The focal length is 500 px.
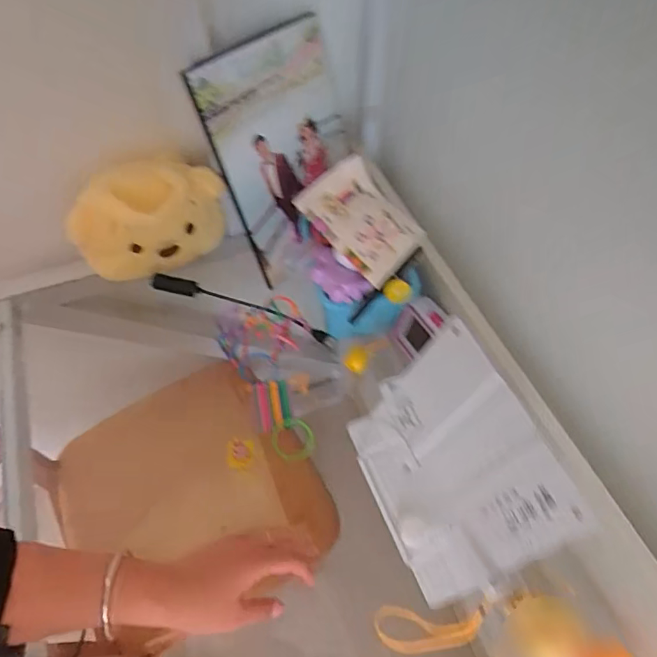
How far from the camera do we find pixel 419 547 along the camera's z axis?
50.8 cm

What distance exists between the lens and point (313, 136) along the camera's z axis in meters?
0.640

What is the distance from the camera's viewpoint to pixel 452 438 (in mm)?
493

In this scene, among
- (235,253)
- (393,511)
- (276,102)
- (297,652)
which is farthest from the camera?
(297,652)

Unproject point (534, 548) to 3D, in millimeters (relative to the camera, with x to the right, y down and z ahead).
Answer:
(176, 189, 426)

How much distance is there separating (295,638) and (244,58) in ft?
3.846

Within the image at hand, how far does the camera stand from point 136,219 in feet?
1.951

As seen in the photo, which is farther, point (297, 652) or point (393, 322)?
point (297, 652)

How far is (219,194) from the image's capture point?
2.195 feet

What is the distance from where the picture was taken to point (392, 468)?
0.551 m

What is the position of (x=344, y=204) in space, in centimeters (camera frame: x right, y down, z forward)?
(1.8, -14.4, 57.6)

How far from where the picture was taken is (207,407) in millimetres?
895

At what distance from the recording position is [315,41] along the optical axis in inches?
23.00

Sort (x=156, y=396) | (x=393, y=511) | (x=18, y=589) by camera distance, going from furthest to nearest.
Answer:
(x=156, y=396)
(x=393, y=511)
(x=18, y=589)

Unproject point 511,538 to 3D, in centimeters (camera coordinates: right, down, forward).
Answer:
(16.2, 18.6, 44.0)

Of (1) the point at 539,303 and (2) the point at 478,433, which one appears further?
(1) the point at 539,303

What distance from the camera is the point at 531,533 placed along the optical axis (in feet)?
1.400

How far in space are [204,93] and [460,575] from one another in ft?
1.845

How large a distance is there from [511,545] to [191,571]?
0.910ft

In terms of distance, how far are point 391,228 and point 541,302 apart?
1.563 ft

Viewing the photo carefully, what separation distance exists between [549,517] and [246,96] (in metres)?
0.524

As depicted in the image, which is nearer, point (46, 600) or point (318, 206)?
point (46, 600)

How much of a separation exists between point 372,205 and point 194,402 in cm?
51.2
